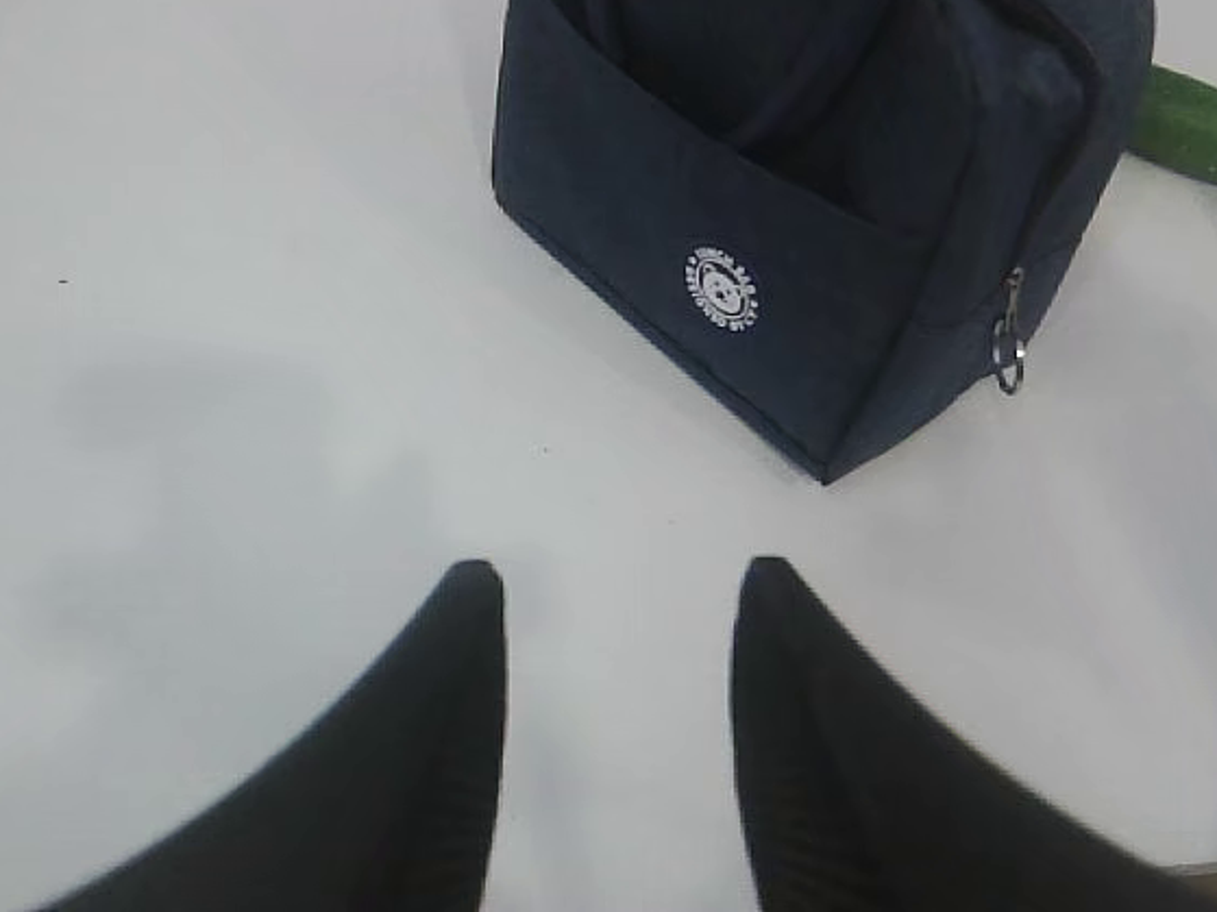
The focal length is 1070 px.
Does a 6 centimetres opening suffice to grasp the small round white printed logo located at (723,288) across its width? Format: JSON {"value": true}
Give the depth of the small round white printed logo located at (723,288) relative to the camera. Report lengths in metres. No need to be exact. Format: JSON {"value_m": 0.38}
